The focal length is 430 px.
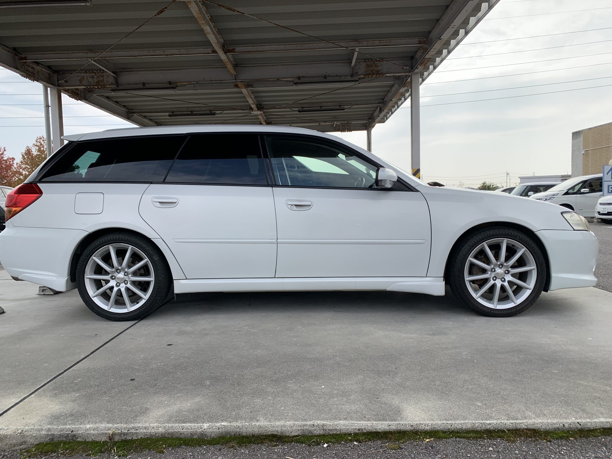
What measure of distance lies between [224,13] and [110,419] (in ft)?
23.2

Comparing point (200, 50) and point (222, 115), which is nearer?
point (200, 50)

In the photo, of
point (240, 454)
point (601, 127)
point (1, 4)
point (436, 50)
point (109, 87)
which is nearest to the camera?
point (240, 454)

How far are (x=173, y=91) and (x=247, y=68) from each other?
2.06 m

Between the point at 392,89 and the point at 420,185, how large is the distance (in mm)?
9037

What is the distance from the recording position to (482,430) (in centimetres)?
191

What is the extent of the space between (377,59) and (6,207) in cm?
844

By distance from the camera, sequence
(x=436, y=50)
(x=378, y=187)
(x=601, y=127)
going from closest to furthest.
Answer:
(x=378, y=187) → (x=436, y=50) → (x=601, y=127)

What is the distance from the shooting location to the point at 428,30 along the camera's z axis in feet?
27.6

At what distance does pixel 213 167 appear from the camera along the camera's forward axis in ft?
12.3

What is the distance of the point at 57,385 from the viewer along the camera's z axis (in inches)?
95.5

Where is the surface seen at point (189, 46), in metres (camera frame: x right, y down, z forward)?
(-2.37, -3.74, 8.77)

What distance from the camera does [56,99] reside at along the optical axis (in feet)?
33.6

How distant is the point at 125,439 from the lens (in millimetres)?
1911

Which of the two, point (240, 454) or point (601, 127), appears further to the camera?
point (601, 127)

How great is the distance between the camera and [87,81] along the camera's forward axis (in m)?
10.1

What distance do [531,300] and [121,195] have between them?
3.57m

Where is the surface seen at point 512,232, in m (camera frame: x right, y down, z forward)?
(1.73, 0.02, 3.59)

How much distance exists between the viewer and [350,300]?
427cm

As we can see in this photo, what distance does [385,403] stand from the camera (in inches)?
83.6

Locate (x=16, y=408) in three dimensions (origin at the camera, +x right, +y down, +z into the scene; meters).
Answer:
(-1.46, 0.90, 2.16)

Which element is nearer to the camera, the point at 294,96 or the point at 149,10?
the point at 149,10

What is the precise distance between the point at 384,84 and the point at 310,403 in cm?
1094
